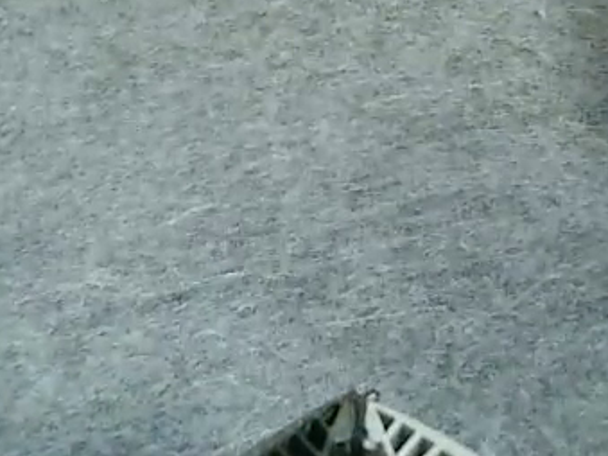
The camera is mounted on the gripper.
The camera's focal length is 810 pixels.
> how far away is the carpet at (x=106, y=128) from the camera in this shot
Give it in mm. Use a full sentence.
In camera coordinates, the carpet at (x=106, y=128) has a depth of 262 millimeters.
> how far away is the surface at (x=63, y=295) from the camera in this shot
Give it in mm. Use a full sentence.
In camera coordinates, the surface at (x=63, y=295) has a depth of 228 millimeters.
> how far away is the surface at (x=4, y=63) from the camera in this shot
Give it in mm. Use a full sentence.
In camera coordinates, the surface at (x=4, y=63) has a depth of 285 millimeters.
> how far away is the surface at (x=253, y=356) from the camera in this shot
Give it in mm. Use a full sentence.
In camera coordinates, the surface at (x=253, y=356) has a depth of 209 millimeters.
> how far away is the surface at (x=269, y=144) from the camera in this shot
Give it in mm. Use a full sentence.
In camera coordinates, the surface at (x=269, y=144) has a depth of 251 millimeters.
